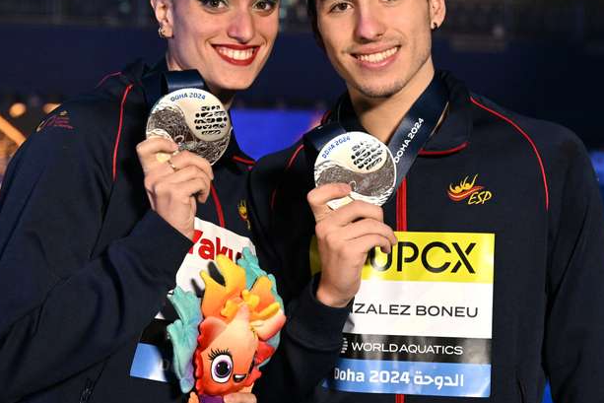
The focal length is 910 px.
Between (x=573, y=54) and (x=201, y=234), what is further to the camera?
(x=573, y=54)

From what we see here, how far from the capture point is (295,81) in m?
15.5

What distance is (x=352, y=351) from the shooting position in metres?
1.53

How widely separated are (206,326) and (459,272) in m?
0.44

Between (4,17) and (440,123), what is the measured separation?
13664mm

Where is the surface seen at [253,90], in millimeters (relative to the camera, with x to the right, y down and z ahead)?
(-810, -1869, 15238)

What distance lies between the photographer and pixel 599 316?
1.51 m

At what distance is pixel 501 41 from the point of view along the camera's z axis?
15.9 m

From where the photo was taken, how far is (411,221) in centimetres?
156

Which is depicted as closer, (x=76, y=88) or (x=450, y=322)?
(x=450, y=322)

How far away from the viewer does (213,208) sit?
1.61 metres

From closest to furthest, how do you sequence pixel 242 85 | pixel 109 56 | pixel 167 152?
pixel 167 152 < pixel 242 85 < pixel 109 56

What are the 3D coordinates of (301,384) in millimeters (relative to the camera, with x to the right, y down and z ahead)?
(-2, 298, 1485)

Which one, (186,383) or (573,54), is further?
(573,54)

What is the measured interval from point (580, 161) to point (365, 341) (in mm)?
484

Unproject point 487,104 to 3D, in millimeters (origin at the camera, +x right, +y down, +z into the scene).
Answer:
(338, -176, 1666)

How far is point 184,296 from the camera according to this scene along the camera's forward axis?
4.66ft

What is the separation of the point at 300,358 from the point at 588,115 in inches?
638

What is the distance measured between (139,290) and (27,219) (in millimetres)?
204

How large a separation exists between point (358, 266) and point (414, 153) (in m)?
0.30

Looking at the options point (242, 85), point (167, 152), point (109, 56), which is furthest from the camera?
point (109, 56)

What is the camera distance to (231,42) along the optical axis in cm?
164

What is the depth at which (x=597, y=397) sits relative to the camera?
150cm
